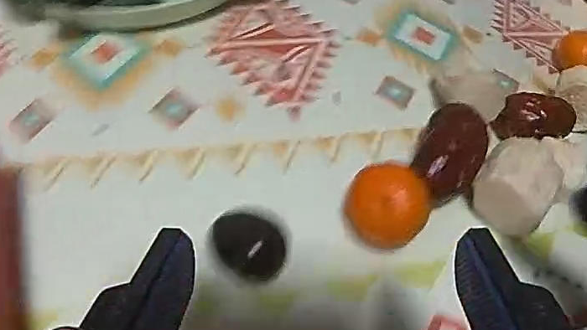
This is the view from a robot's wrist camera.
<question>To pick up the orange fruit located at 390,204, how wide is it across?</question>
<answer>1.3 in</answer>
<question>Find the depth of the orange fruit located at 390,204.</question>
<answer>7.3 in</answer>
